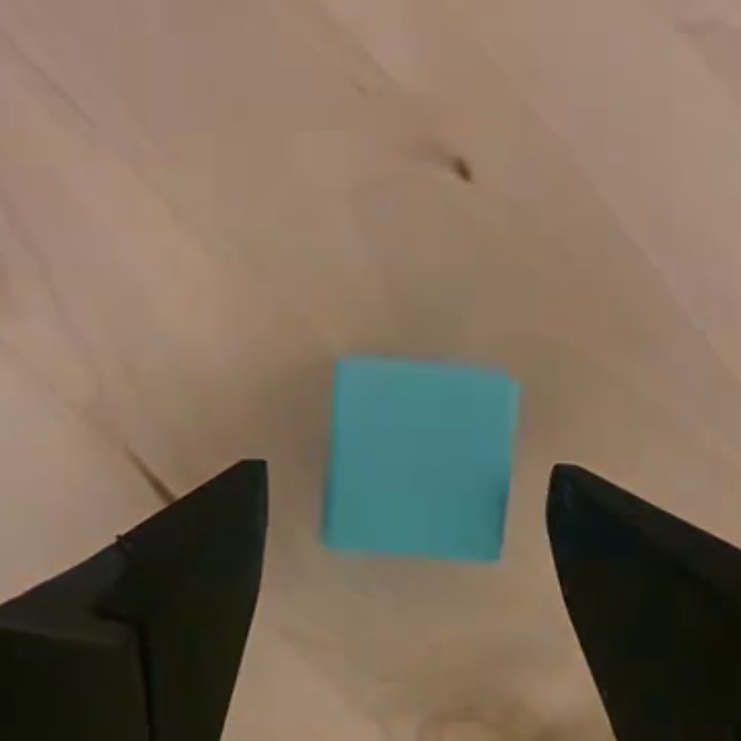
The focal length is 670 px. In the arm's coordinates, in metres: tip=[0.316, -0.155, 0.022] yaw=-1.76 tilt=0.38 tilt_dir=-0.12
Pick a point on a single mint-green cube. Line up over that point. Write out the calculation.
Single mint-green cube: at (418, 457)
Going straight down, the gripper lands at: (411, 491)
Error right in the picture ≈ 0.001 m
Error up in the picture ≈ 0.006 m
Picture right, in the arm's axes = (cos(yaw), sin(yaw)) = (cos(-1.76), sin(-1.76)) = (-0.188, -0.982)
Picture up, in the arm's axes = (-sin(yaw), cos(yaw)) = (0.982, -0.188)
Move = error right × picture right + error up × picture up = 0.001 × (-0.188, -0.982) + 0.006 × (0.982, -0.188) = (0.006, -0.002) m
Goal = tip + move = (0.316, -0.155) + (0.006, -0.002) = (0.322, -0.157) m
Length of the move = √(0.006² + (-0.002)²) = 0.006 m
Lined up to begin with (within 0.02 m)? 0.006 < 0.02, so yes
